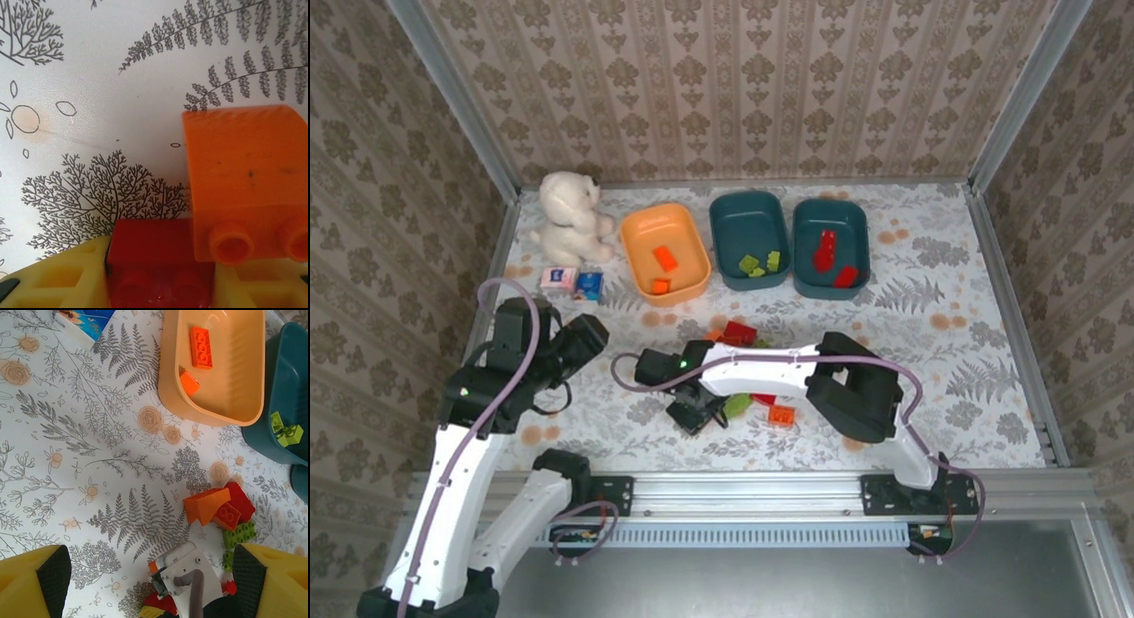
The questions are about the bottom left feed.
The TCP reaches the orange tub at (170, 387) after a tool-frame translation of 28 millimeters right, 21 millimeters up and 264 millimeters forward.
